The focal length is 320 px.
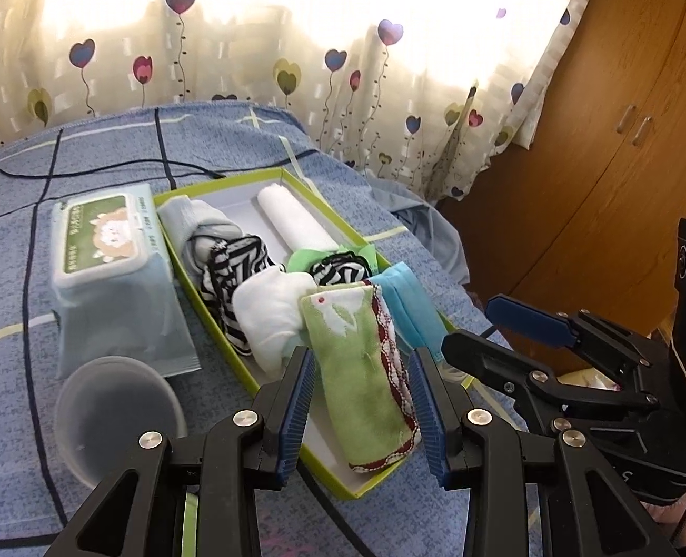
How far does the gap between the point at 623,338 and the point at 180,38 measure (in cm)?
68.3

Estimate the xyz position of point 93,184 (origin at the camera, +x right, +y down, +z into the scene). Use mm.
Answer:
(-287, -105, 277)

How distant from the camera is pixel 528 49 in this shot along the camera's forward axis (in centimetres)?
56.8

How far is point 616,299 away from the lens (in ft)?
2.14

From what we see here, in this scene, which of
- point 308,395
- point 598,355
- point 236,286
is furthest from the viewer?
point 236,286

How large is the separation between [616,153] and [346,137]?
716 millimetres

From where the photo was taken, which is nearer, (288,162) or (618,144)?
(288,162)

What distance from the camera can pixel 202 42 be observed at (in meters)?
0.39

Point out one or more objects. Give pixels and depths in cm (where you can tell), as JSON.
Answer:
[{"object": "clear plastic bowl", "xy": [119, 411]}, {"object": "green-rimmed tray", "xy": [235, 183], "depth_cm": 30.5}, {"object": "folded blue face mask", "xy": [408, 305], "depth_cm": 23.7}, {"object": "wooden wardrobe", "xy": [624, 132]}]

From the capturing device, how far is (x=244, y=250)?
0.23m

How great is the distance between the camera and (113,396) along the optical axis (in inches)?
4.70

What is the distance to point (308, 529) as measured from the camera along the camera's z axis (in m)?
0.15

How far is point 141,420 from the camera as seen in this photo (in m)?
0.12

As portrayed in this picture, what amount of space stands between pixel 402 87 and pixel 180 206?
2.059ft

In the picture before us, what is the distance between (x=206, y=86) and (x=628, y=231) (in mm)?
1015

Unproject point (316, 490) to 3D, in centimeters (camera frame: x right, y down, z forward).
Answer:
(-1.8, 13.1, 16.8)

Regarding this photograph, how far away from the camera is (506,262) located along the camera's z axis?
92.9 centimetres

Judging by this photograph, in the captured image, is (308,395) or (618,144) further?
(618,144)
